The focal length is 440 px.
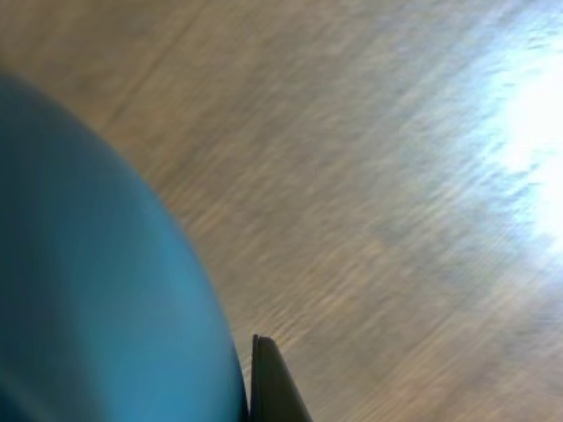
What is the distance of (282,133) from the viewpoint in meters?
0.157

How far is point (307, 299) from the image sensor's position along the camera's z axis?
17.4cm

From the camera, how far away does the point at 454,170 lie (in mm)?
163

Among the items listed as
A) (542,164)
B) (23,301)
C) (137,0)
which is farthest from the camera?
(542,164)

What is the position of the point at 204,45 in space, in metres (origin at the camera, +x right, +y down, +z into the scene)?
(-0.027, -0.057, 0.147)

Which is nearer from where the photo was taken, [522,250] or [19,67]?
[19,67]

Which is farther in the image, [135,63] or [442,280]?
[442,280]

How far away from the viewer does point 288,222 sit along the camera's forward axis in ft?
0.543

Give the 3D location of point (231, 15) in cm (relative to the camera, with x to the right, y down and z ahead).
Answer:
(-1.7, -6.6, 14.5)

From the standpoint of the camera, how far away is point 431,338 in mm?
181

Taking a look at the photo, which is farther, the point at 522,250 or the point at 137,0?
the point at 522,250

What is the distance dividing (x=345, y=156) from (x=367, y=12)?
48 mm

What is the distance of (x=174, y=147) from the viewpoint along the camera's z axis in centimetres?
15.6

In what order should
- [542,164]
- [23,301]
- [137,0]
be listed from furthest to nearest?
[542,164] → [137,0] → [23,301]

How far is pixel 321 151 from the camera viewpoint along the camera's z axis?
159 millimetres

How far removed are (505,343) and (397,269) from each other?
2.11 inches

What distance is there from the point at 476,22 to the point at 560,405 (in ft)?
0.504

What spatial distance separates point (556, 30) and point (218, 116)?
0.375 ft

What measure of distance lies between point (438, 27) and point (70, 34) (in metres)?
0.125

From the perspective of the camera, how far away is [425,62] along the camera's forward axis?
153mm

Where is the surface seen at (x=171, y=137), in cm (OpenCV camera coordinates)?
(-4.0, -2.7, 15.5)

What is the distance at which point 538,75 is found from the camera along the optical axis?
0.513 ft
